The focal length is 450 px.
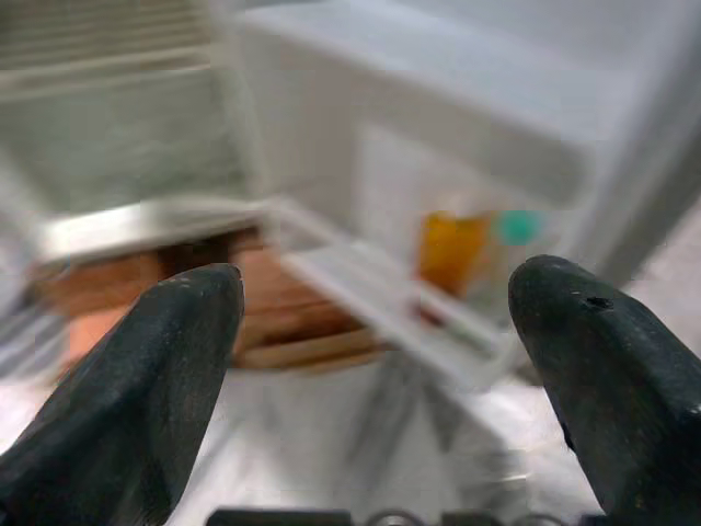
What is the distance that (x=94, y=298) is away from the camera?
0.85m

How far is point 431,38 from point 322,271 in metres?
0.33

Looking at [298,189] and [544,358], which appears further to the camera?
[298,189]

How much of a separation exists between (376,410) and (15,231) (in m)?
0.69

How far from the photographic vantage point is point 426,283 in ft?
1.57

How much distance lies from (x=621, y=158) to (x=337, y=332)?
0.68 meters

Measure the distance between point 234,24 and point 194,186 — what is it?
49.8cm

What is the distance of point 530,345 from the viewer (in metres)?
0.10

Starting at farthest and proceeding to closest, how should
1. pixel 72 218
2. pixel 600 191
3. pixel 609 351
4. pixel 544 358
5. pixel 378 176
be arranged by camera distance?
pixel 72 218, pixel 378 176, pixel 600 191, pixel 544 358, pixel 609 351

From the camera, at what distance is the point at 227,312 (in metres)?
0.09

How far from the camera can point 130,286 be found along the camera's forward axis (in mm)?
852

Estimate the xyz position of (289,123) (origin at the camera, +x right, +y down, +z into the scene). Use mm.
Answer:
(-68, -150, 478)

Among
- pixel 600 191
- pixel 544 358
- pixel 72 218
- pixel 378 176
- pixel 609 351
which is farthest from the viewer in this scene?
pixel 72 218

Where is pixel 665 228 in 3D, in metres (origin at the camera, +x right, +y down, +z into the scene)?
(0.227, -0.024, 0.316)

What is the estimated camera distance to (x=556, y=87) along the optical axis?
0.892 feet

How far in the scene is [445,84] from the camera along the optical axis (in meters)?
0.28

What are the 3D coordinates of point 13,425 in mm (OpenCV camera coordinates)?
(-625, 303, 807)

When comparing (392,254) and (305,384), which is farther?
(305,384)

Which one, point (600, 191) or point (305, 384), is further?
point (305, 384)

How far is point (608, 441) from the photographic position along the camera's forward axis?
0.07m

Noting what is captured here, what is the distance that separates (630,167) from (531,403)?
681 millimetres

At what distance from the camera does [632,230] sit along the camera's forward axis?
0.33 meters

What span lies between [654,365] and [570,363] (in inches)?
0.74
